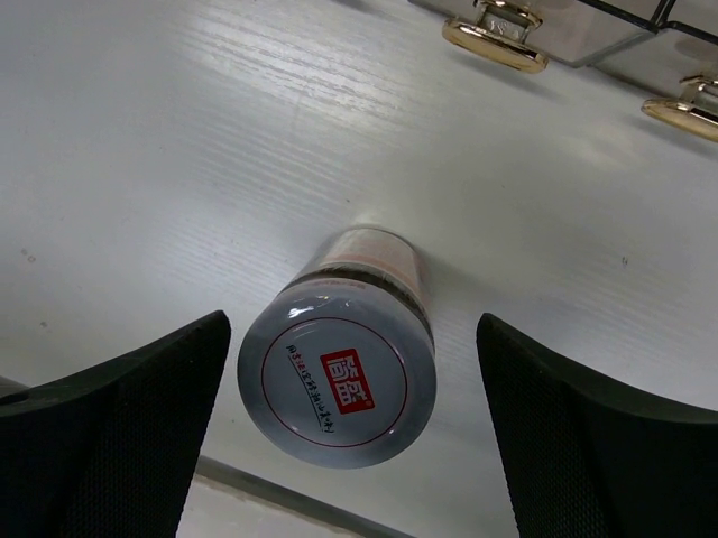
Between the surface at (387, 61) and the surface at (153, 484), the more distant from the lens is the surface at (387, 61).
The distance from the camera to the surface at (670, 474) is 5.5 cm.
The additional distance from the camera to the surface at (537, 35), beyond the surface at (353, 401), is 3.1 cm.
